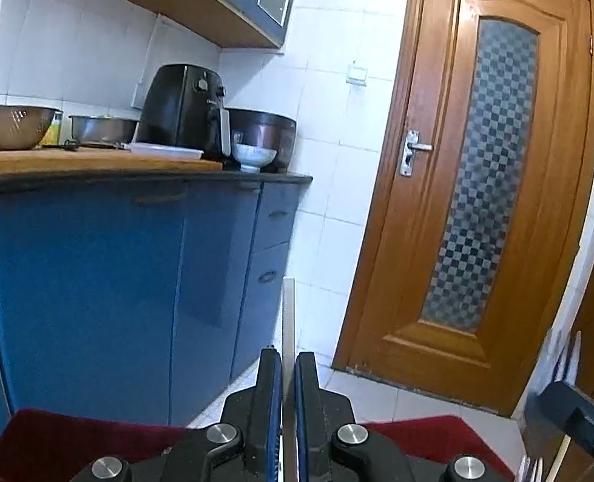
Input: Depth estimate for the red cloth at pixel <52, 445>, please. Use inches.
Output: Approximately 10.6 in
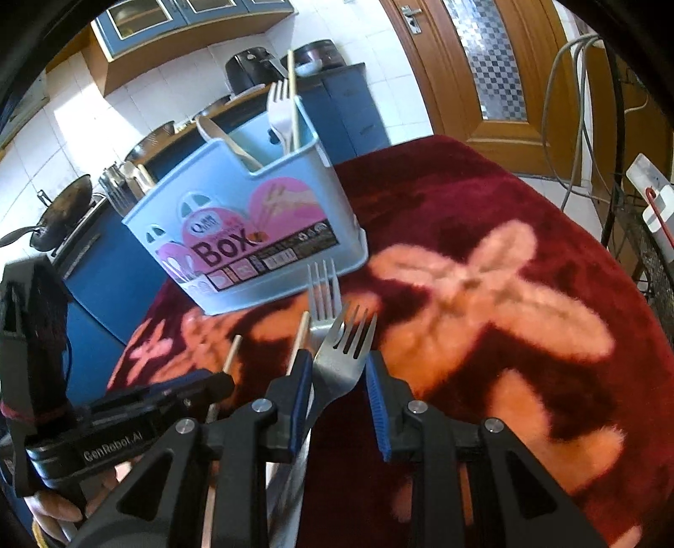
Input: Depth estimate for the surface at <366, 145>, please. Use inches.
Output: Approximately 48.0 in
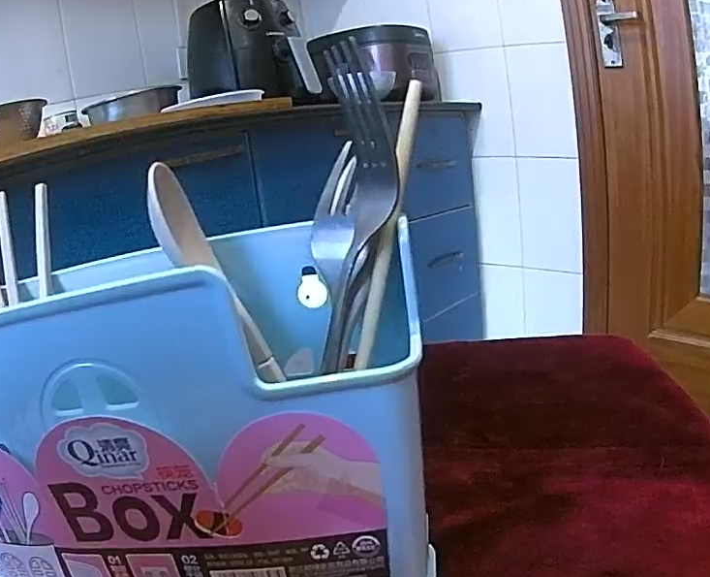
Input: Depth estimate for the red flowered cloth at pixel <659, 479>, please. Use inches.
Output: Approximately 10.4 in
